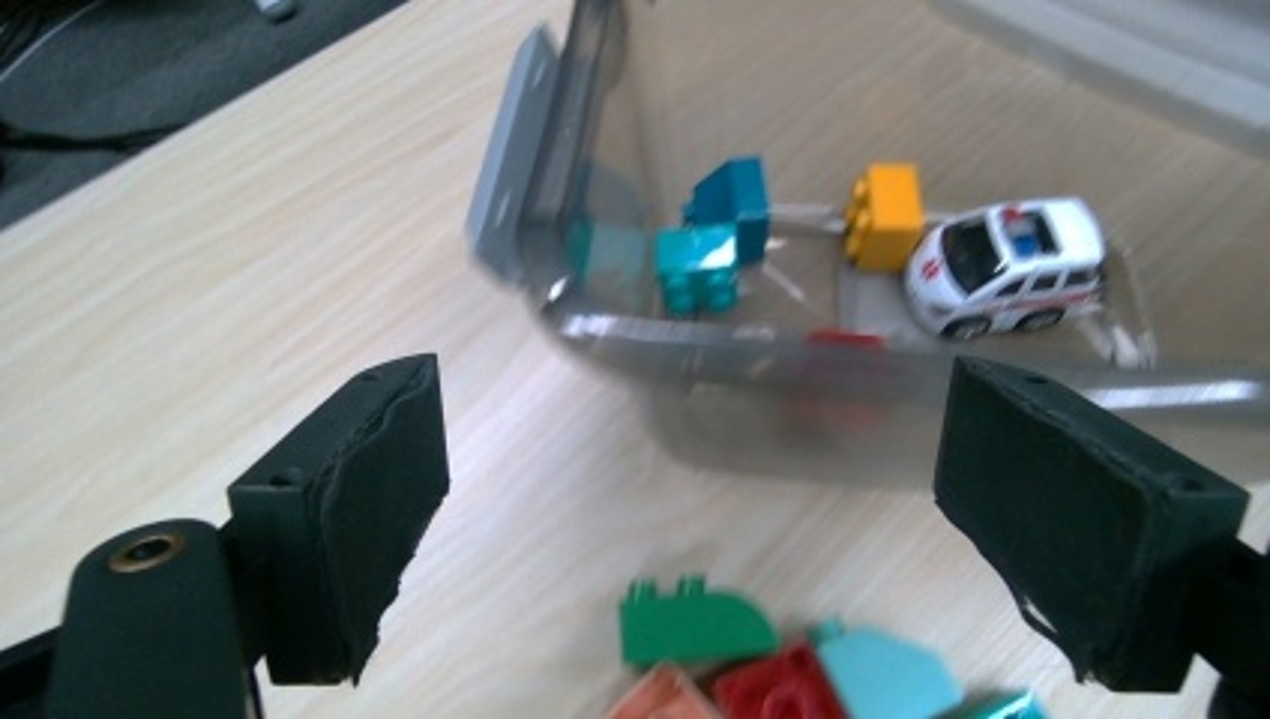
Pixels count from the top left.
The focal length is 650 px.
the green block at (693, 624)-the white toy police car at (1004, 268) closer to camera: green block
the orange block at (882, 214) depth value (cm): 25
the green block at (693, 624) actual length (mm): 43
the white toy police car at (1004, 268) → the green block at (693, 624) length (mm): 165
